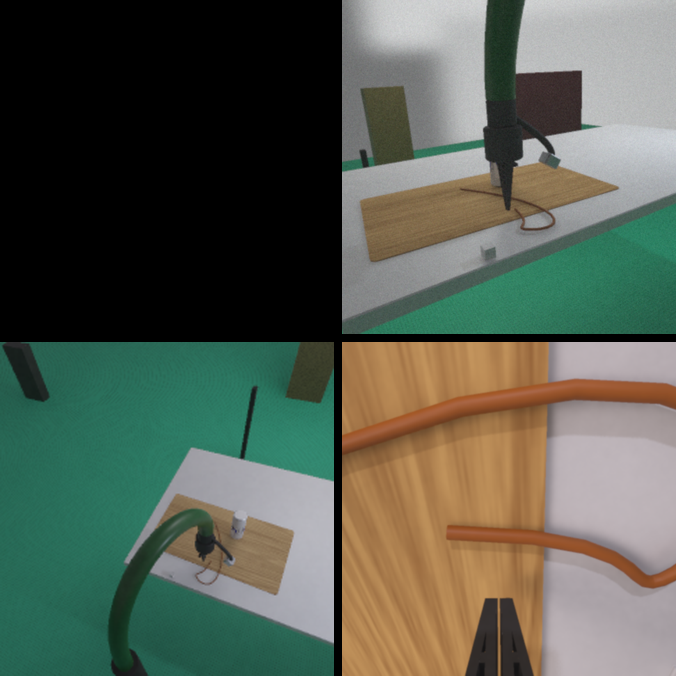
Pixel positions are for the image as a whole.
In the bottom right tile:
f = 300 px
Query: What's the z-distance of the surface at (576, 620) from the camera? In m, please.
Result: 0.143
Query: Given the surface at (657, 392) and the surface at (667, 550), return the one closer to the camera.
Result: surface at (657, 392)
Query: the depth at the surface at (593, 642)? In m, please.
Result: 0.153
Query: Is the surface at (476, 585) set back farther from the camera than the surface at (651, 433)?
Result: Yes.
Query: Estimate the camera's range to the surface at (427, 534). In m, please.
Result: 0.108
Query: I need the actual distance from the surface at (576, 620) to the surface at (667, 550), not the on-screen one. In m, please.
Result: 0.054
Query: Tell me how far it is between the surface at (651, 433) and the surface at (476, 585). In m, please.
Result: 0.085
